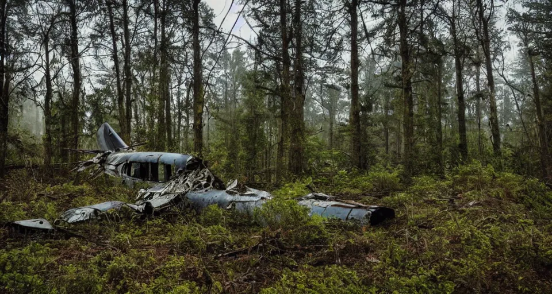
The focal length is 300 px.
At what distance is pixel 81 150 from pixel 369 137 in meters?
14.9

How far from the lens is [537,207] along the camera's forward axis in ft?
19.1

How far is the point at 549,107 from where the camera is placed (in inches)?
707

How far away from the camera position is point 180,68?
19.8 m

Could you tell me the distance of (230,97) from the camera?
39406 millimetres

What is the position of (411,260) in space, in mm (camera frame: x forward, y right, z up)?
(3703, 1699, -1425)

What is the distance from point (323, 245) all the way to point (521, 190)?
5.71 meters

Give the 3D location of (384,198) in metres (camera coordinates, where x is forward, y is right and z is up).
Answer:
(8.11, 2.98, -1.43)

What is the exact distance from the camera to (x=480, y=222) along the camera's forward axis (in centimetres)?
519

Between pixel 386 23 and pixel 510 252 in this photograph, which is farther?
pixel 386 23

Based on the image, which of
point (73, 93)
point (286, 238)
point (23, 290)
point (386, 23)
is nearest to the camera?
point (23, 290)

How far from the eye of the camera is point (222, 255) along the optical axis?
4.34m

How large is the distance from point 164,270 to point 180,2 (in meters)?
10.9

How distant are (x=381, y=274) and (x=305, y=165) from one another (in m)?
10.6

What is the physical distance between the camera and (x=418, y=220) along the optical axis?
18.7 feet

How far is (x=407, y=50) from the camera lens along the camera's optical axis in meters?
11.0

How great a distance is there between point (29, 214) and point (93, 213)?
1621 millimetres

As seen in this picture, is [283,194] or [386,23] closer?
[283,194]

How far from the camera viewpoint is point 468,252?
3.91 meters

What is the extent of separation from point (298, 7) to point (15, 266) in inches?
491

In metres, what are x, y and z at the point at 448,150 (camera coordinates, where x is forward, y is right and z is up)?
(15.65, 9.16, -0.20)

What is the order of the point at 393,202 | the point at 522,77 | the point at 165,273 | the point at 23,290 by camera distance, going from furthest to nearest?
the point at 522,77, the point at 393,202, the point at 165,273, the point at 23,290

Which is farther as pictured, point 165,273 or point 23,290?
point 165,273
